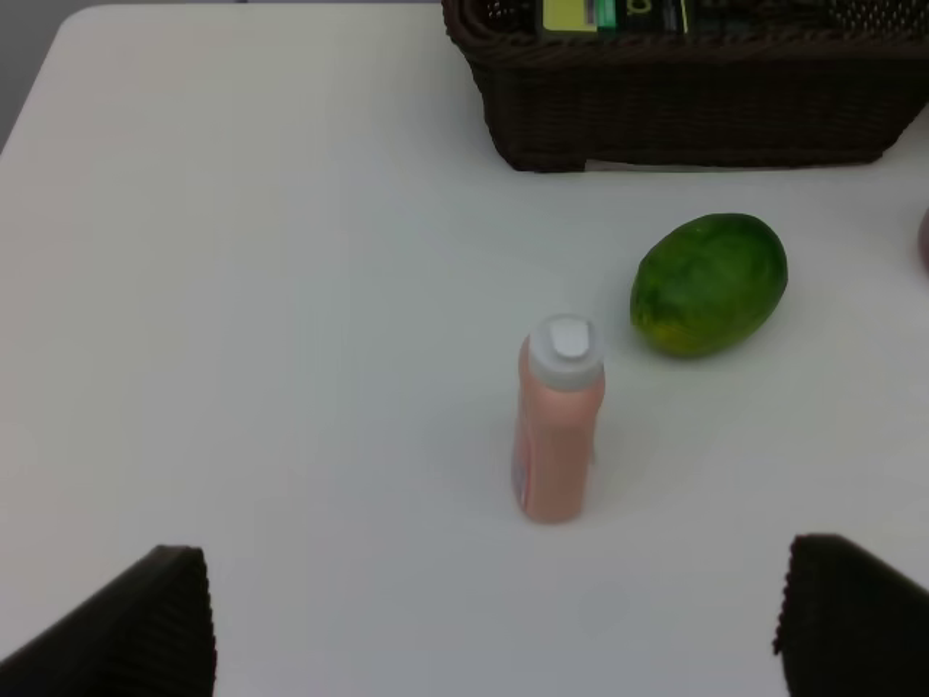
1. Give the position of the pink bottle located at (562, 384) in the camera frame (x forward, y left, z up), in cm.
(31.9, -3.6, -1.5)
